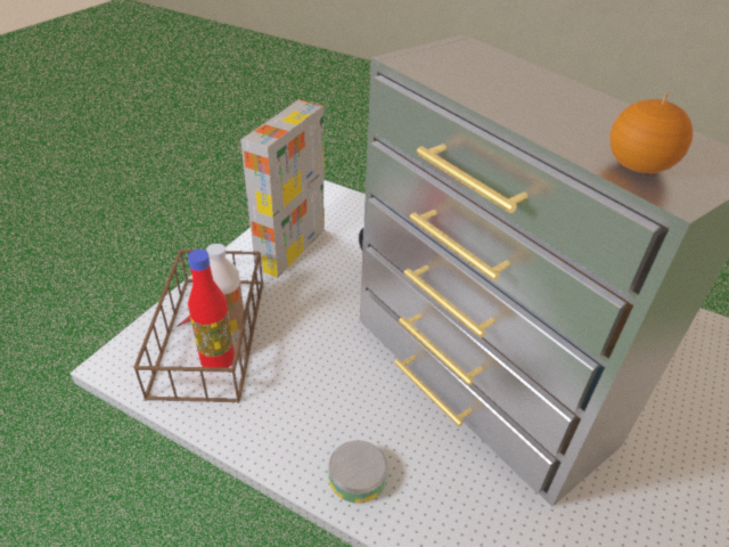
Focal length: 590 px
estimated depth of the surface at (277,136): 1033 mm
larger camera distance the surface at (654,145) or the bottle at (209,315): the bottle at (209,315)
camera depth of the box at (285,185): 1099 mm
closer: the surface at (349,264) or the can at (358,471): the can at (358,471)
